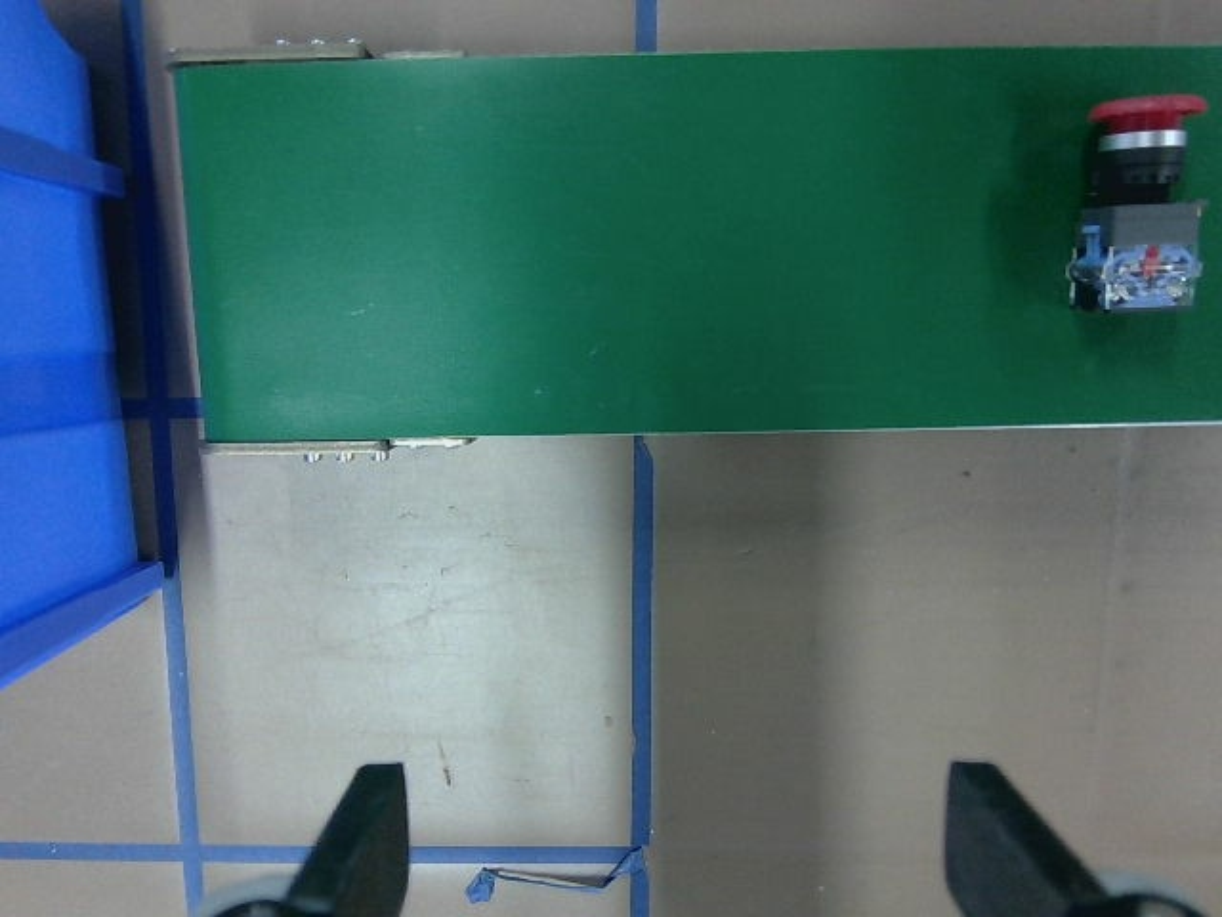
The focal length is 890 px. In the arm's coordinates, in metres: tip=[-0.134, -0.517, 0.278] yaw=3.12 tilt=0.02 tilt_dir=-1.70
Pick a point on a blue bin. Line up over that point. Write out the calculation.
Blue bin: pixel (73, 574)
Where the gripper would land: (644, 521)
Gap right in the picture ≈ -0.252 m
Gap up in the picture ≈ -0.009 m
Picture right, in the arm's axes = (cos(yaw), sin(yaw)) = (cos(3.12), sin(3.12)) = (-1.000, 0.022)
Picture up, in the arm's axes = (-sin(yaw), cos(yaw)) = (-0.022, -1.000)
Move = gap right × picture right + gap up × picture up = -0.252 × (-1.000, 0.022) + (-0.009) × (-0.022, -1.000) = (0.252, 0.003) m
New position = tip + move = (-0.134, -0.517) + (0.252, 0.003) = (0.118, -0.514) m
Length of the move = √(0.252² + 0.003²) = 0.252 m
Lined up before the move (within 0.02 m)? 0.252 ≥ 0.02, so no
